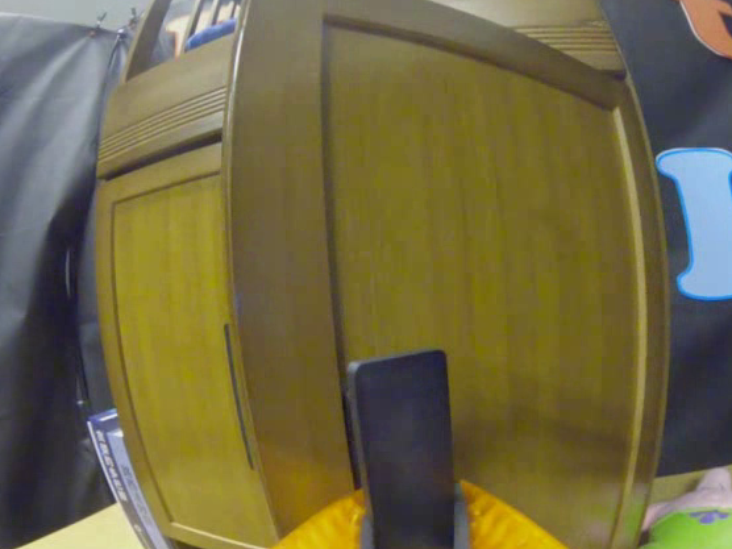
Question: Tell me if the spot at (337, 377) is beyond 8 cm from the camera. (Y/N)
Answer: Y

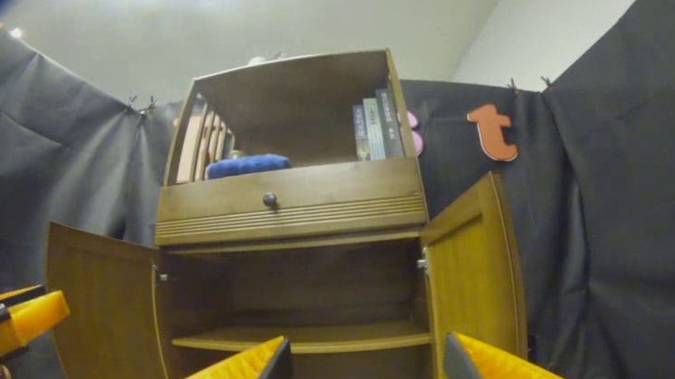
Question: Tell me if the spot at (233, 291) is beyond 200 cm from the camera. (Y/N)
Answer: N

